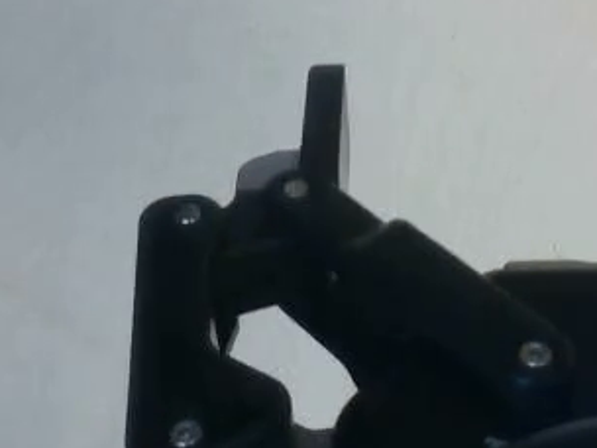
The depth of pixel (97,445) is 28.6 inches.
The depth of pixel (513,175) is 21.6 inches.
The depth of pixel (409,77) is 20.3 inches.
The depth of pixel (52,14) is 20.4 inches.
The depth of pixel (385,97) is 20.7 inches.
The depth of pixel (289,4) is 19.6 inches.
